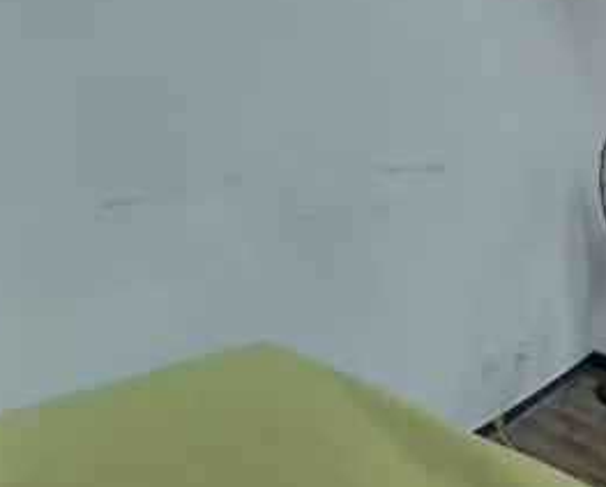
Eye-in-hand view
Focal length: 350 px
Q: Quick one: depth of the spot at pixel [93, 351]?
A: 60.0 centimetres
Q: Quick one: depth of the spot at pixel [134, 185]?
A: 67.2 centimetres
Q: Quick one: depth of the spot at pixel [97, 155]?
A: 63.7 centimetres
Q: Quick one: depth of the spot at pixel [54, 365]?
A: 55.4 centimetres
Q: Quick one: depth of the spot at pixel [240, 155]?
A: 79.4 centimetres
